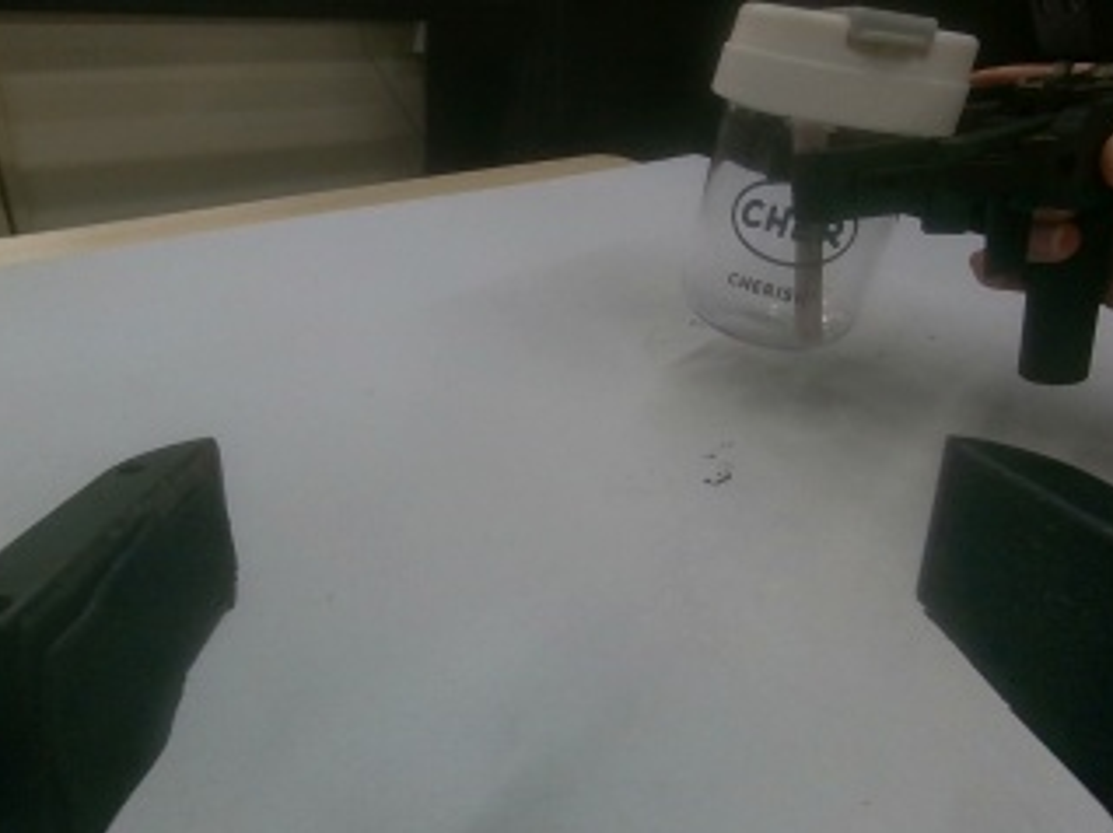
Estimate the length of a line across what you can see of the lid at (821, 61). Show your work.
Physical span ≈ 7.6 cm
Opposite edges: (724, 45), (966, 86)
Span in the image = √((966 - 724)² + (86 - 45)²) = 245 px
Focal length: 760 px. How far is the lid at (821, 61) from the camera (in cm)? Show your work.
Distance from the camera = focal length × physical span / span in the image = 760 × 7.6 / 245 = 23.6 cm
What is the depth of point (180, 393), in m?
0.28
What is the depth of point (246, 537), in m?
0.22
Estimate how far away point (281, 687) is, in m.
0.17
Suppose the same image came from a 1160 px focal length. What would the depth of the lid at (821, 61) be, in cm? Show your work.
Distance from the camera = focal length × physical span / span in the image = 1160 × 7.6 / 245 = 36.0 cm
